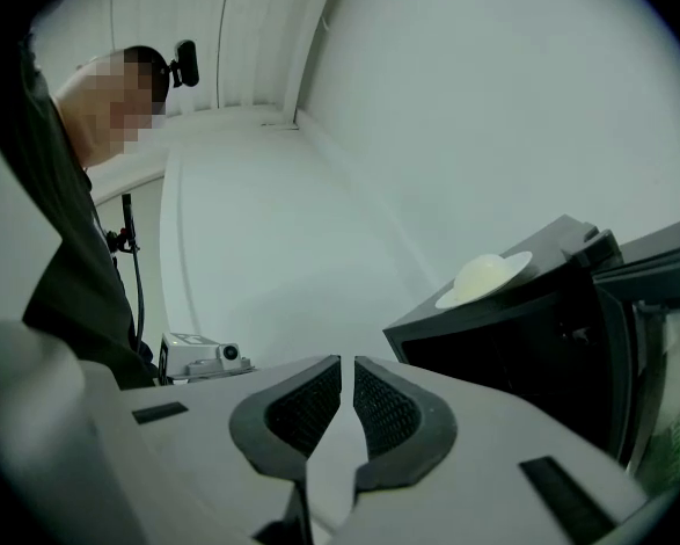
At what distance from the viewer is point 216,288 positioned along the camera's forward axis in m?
0.585

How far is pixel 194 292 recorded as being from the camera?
55.1 centimetres

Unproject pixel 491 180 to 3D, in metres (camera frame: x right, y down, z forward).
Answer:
(0.537, -0.332, 0.457)

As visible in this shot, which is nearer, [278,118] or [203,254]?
[203,254]

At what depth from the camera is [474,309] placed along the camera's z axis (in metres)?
0.189

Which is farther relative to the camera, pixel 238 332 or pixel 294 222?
pixel 294 222

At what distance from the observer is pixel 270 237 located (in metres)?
0.742

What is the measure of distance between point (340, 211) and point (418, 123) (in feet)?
1.890

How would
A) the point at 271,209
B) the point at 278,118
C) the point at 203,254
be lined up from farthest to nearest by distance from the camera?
the point at 278,118 > the point at 271,209 > the point at 203,254

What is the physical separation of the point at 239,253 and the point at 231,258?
0.125 ft

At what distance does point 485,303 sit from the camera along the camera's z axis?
0.571 feet

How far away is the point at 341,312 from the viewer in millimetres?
690

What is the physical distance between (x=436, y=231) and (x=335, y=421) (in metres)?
0.860

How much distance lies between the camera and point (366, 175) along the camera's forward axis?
3.004 ft

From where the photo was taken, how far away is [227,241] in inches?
26.46

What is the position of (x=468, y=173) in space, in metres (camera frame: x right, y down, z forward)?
(0.484, -0.379, 0.517)

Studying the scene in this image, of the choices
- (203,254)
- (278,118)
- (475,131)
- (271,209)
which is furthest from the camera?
(278,118)

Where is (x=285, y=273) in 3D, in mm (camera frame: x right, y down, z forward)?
(-221, 2, 693)

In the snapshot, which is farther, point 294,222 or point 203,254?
point 294,222

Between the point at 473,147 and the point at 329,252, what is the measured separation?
72.7cm

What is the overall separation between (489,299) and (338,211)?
0.855m

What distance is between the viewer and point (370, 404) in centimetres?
8.6

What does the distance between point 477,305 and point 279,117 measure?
187.5 cm
